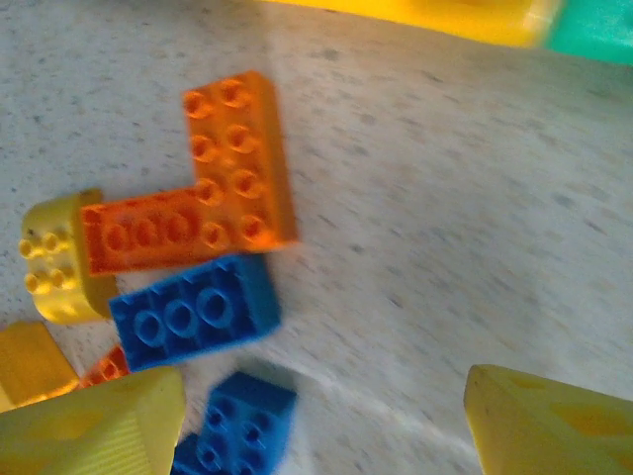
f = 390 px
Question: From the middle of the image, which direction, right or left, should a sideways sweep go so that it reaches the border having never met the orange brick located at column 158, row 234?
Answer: Right.

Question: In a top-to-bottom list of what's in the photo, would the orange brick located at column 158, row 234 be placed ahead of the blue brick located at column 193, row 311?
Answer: Yes.

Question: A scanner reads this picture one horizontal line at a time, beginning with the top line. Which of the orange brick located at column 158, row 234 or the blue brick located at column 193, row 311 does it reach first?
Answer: The orange brick.

